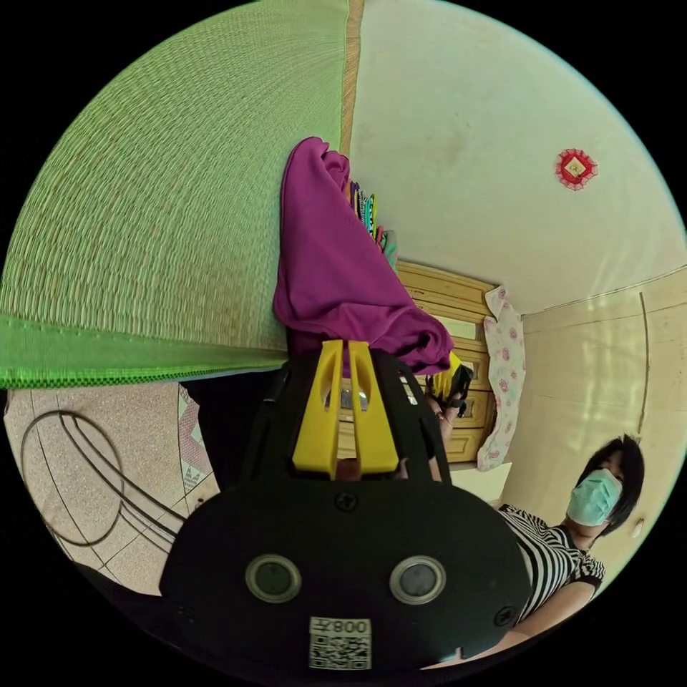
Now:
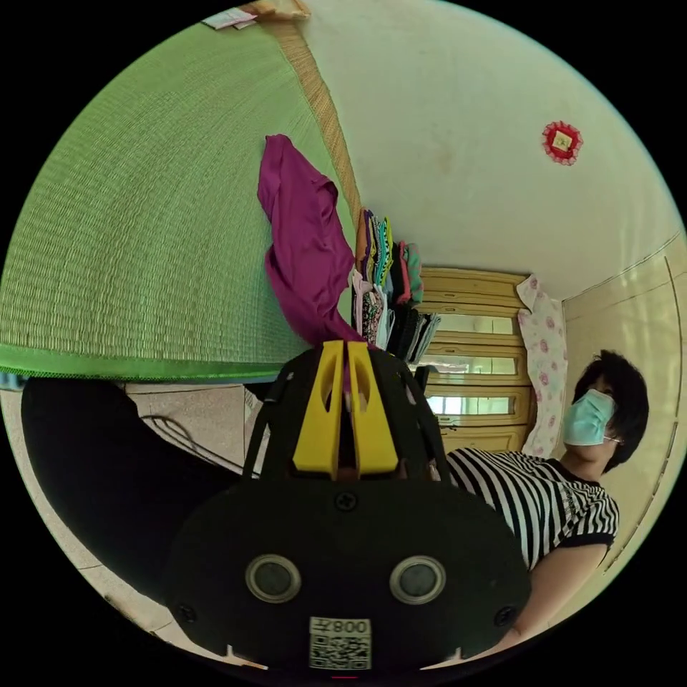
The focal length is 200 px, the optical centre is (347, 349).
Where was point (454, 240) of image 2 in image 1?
[435, 236]
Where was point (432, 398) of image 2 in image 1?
hidden
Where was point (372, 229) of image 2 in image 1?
[357, 202]
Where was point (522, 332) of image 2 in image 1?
[486, 338]
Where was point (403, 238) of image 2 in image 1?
[382, 224]
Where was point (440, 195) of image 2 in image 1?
[436, 185]
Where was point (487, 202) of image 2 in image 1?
[481, 204]
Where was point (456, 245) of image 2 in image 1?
[435, 242]
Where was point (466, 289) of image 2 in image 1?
[436, 289]
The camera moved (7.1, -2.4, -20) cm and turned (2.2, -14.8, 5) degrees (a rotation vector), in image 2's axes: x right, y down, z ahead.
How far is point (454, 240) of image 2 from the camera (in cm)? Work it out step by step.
Same point in image 1: (435, 236)
Lens distortion: too large to triangulate
Estimated depth ≈ 146.5 cm
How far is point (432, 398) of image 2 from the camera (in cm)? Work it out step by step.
Same point in image 1: hidden, so can't triangulate
Estimated depth ≈ 188.0 cm
